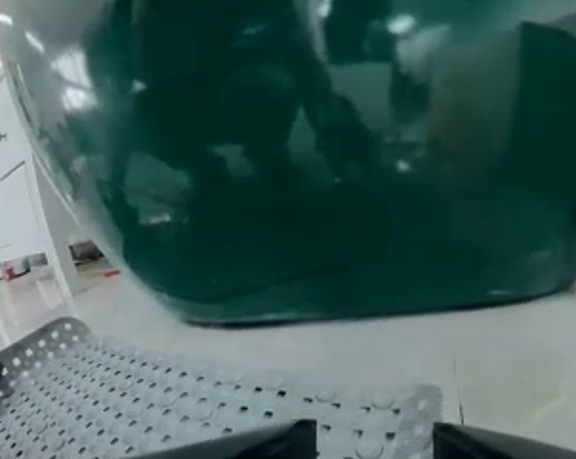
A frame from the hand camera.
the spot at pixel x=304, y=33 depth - 256 mm.
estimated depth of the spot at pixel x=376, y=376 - 261 mm.
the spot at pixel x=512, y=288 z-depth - 311 mm.
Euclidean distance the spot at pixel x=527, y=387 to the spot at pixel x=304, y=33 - 399 mm.
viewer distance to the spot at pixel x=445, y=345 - 280 mm.
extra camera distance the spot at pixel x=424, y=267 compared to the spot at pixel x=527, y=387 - 138 mm.
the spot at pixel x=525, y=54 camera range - 211 mm.
